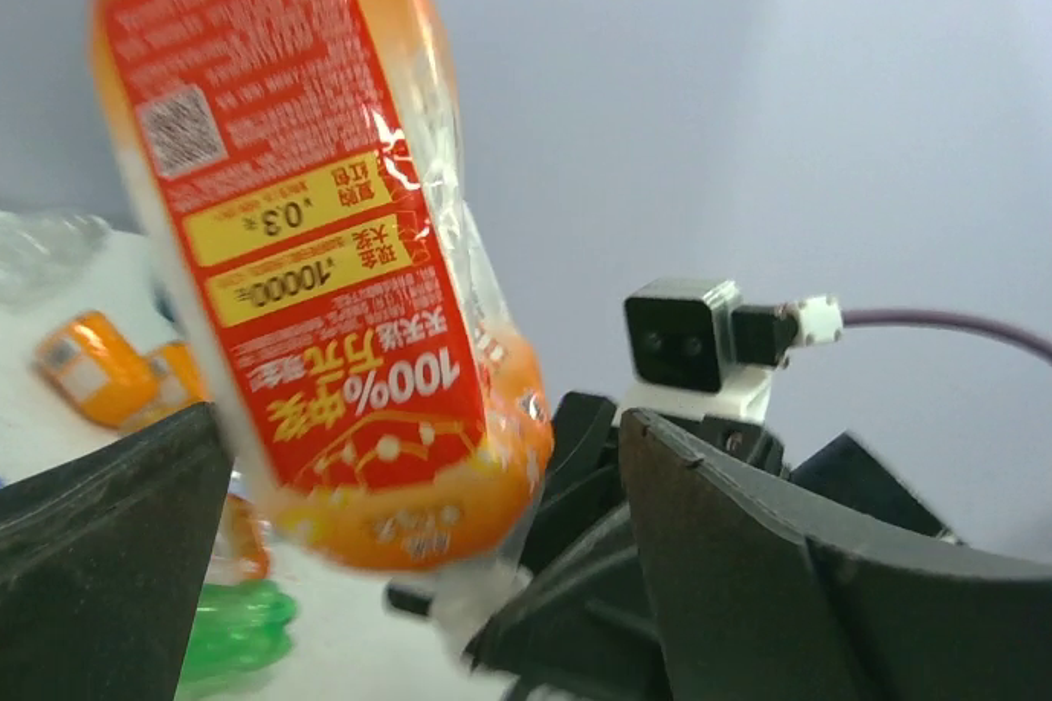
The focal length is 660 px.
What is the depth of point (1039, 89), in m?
0.653
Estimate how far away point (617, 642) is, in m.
0.187
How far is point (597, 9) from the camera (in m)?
0.790
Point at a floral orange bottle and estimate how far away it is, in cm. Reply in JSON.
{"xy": [274, 67], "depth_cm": 11.7}
